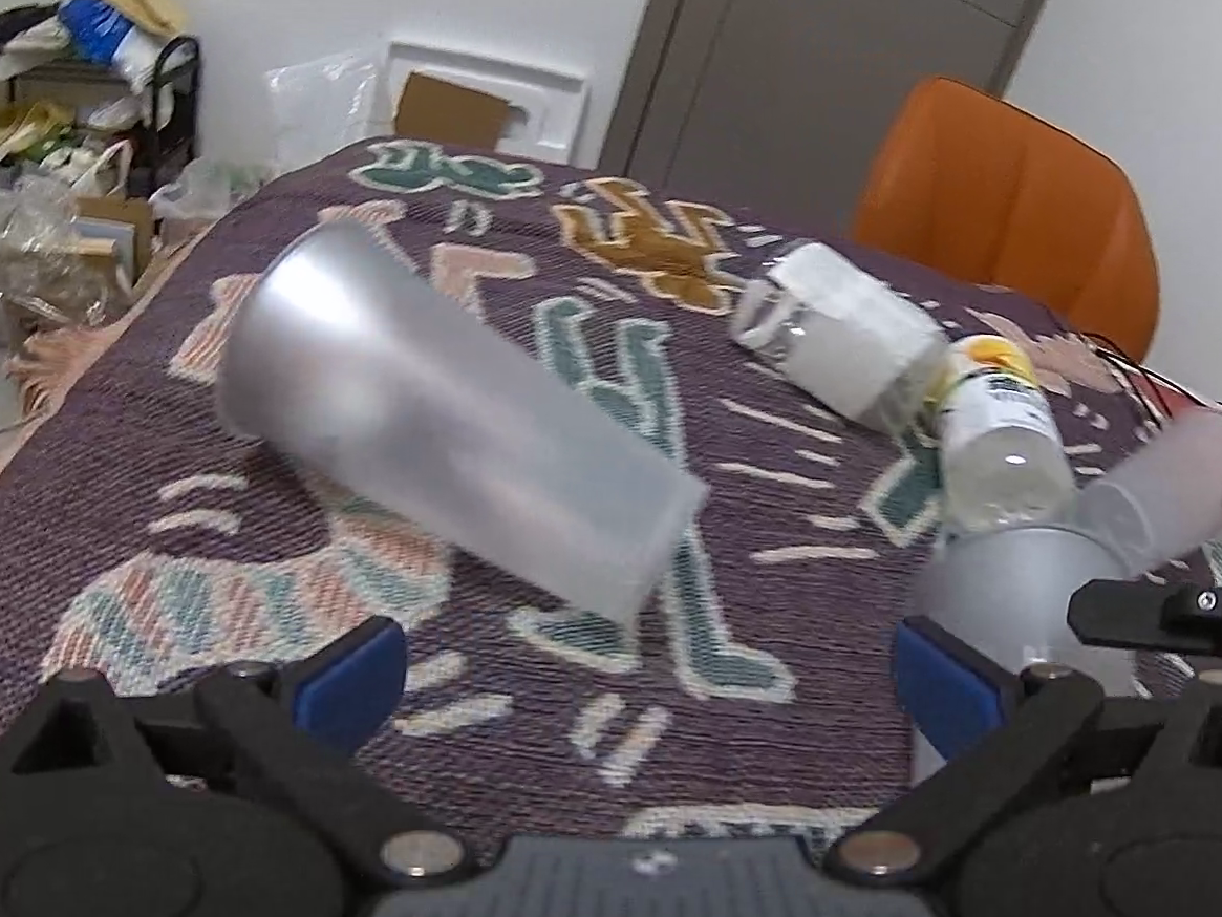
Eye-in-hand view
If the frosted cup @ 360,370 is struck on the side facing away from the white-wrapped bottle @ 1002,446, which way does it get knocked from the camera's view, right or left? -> right
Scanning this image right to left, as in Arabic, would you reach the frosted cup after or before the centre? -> after
